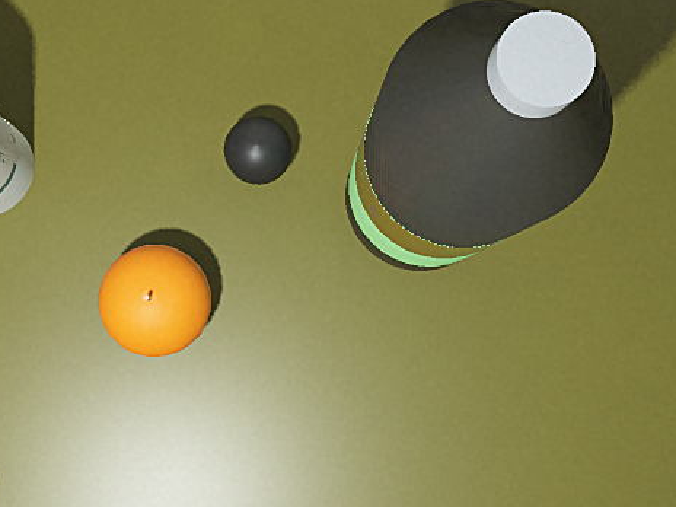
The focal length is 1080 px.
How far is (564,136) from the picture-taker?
0.369m

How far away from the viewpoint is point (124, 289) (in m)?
0.573

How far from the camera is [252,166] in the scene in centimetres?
60.2

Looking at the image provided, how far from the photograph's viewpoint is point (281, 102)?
642 mm

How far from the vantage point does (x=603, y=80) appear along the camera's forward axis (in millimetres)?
405

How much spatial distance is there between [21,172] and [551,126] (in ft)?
1.151

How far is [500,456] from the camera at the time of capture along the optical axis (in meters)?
0.631

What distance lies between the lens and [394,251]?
57.0 cm

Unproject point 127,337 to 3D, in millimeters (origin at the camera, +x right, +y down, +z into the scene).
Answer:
(-114, 45, 578)

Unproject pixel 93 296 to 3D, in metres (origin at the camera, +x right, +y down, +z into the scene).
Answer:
(-0.144, 0.025, 0.627)

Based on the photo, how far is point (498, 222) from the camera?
0.402m

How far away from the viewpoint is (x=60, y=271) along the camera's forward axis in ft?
2.058

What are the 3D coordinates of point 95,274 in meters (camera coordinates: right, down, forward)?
(-0.143, 0.013, 0.628)
